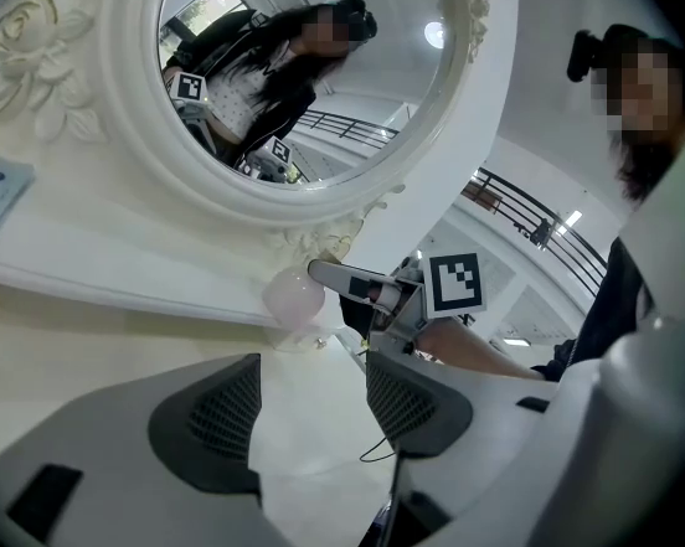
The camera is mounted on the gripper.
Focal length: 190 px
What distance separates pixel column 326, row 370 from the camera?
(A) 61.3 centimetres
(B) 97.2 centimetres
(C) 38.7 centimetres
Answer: (C)
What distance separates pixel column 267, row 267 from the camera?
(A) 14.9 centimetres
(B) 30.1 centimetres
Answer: (B)
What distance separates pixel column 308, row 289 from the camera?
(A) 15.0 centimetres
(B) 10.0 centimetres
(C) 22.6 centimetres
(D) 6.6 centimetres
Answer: (C)
